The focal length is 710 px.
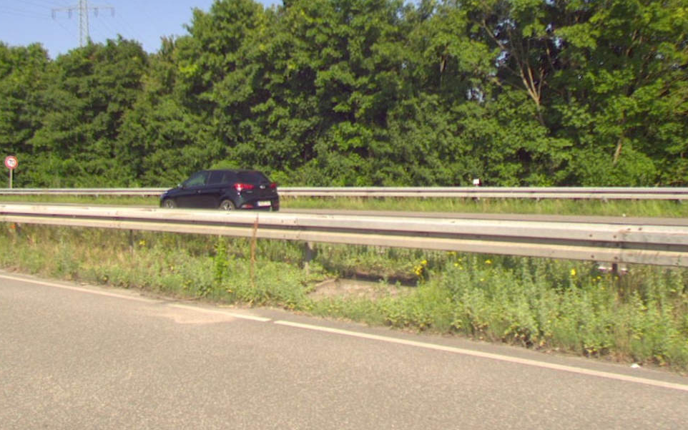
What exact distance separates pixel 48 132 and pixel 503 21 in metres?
27.6

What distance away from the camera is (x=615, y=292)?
7094 mm

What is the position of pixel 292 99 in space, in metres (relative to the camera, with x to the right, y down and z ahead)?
(-2.31, -5.00, 31.42)

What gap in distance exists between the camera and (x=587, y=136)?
80.3 feet

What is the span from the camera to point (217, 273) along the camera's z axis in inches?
374

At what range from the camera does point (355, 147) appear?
30037 mm

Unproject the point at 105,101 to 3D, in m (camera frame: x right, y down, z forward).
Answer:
(-13.90, -6.41, 40.51)

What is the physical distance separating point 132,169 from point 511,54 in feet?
74.1

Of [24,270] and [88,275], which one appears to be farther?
[24,270]

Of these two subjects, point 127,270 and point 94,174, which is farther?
point 94,174

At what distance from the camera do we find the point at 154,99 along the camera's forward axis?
119 feet

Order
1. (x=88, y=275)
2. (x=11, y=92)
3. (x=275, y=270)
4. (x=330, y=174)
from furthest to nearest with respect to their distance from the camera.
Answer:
(x=11, y=92) > (x=330, y=174) > (x=88, y=275) > (x=275, y=270)

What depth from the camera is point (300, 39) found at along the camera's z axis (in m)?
31.4

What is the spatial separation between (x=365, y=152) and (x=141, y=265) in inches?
834

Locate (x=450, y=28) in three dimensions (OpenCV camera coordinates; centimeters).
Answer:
(380, -649, 2555)

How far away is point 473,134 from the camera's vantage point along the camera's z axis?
27248 mm

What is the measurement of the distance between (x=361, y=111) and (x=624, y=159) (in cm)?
1017

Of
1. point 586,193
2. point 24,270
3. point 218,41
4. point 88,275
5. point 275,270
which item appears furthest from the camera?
point 218,41

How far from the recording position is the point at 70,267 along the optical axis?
1052 centimetres

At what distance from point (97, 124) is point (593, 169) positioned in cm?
2862

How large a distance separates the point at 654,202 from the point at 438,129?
30.4 feet

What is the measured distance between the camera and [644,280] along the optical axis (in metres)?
7.31
